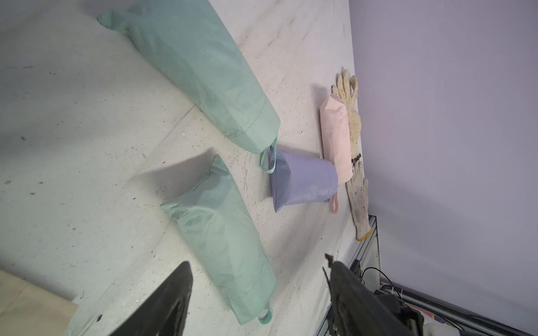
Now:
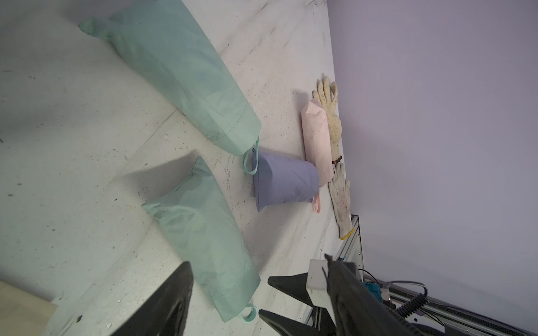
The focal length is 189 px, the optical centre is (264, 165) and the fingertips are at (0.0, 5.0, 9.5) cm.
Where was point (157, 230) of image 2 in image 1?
[175, 230]
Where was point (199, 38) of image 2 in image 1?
[218, 30]
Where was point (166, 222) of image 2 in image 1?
[184, 223]
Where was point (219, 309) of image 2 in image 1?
[235, 311]
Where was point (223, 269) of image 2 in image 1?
[241, 271]
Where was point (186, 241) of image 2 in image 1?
[204, 242]
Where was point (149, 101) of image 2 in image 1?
[167, 97]
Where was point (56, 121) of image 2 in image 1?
[76, 118]
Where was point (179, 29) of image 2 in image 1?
[198, 20]
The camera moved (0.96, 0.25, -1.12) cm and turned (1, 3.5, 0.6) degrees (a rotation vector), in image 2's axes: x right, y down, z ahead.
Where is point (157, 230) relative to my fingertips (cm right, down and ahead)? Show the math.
In image 1: (175, 230)
Lens distortion: small
Without the rotation = (175, 230) rotated by (-1, -3.5, -0.6) degrees = (161, 237)
Disparity in y = 237 − 230 = 7 px, too small to triangulate
Estimated depth ≈ 19.5 cm
Right of the camera ≈ -11.1 cm
Down from the camera ≈ 6.3 cm
Offset = (right, down, depth) − fingertips = (-11.1, 6.3, 19.5) − (0.0, 5.0, 9.5) = (-11.1, 1.3, 10.0) cm
Between the fingers? no
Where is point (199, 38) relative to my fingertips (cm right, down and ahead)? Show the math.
In image 1: (218, 30)
Lens distortion: small
Without the rotation = (218, 30) rotated by (-1, -3.5, -0.6) degrees = (205, 33)
Disparity in x = 205 − 199 = 6 px, too small to triangulate
Estimated depth ≈ 18.2 cm
Right of the camera ≈ -6.3 cm
Down from the camera ≈ -11.4 cm
Offset = (right, down, depth) − fingertips = (-6.3, -11.4, 18.2) − (0.0, 5.0, 9.5) = (-6.3, -16.4, 8.7) cm
Between the fingers? no
